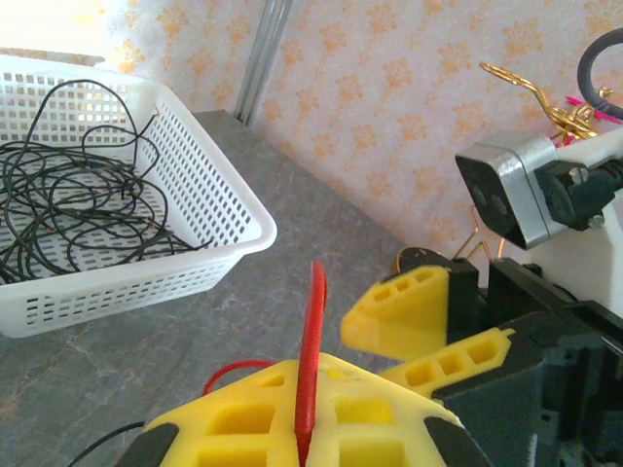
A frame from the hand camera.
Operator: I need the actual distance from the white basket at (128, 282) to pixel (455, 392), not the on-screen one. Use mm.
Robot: 235
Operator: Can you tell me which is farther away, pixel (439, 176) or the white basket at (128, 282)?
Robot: pixel (439, 176)
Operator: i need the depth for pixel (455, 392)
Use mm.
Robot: 125
